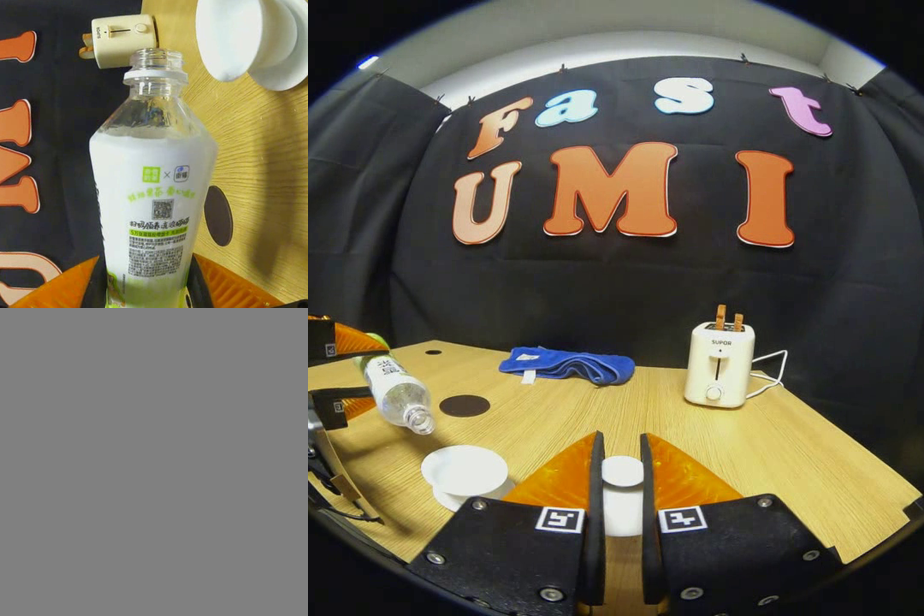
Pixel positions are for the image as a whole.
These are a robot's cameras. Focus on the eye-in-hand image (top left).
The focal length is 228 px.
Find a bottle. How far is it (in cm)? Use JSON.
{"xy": [151, 202], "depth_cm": 8.5}
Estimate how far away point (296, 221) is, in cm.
15.5
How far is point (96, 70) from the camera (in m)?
0.66
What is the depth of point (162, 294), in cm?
10.4
